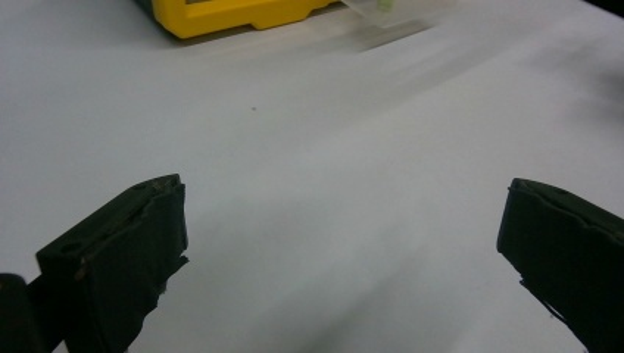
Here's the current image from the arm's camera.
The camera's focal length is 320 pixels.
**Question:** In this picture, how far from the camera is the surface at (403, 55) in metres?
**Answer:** 0.287 m.

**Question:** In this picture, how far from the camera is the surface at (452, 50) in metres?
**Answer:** 0.306 m.

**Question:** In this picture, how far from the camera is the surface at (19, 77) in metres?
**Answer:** 0.194 m.

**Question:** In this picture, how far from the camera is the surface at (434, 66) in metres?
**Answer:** 0.283 m.

